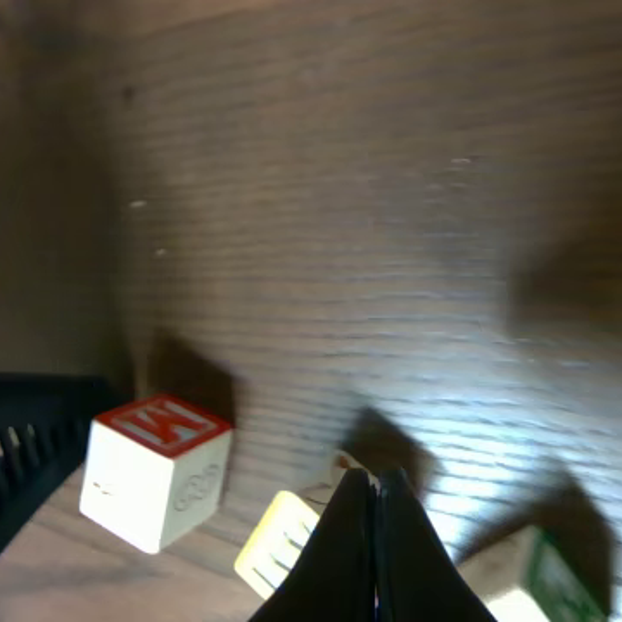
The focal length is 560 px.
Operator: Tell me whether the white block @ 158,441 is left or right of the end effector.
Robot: left
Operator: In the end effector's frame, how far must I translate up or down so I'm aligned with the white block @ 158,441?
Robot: down: 1.0 in
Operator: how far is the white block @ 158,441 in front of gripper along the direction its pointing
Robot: approx. 2.1 in
